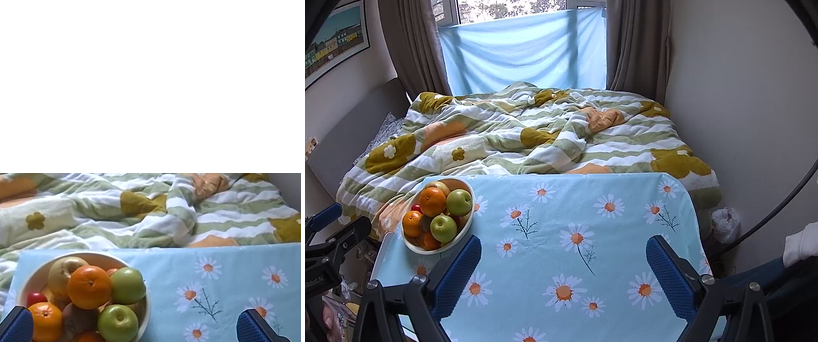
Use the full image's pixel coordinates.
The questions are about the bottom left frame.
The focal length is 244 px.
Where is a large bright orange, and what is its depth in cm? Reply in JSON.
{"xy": [88, 286], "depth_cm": 29.6}
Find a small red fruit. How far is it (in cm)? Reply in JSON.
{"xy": [36, 299], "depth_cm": 33.6}
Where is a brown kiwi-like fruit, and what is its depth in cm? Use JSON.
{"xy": [78, 318], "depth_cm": 29.8}
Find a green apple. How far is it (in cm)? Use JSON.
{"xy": [127, 285], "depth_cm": 32.7}
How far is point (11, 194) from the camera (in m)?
0.82
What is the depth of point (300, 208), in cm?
103.9
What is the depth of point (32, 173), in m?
0.86
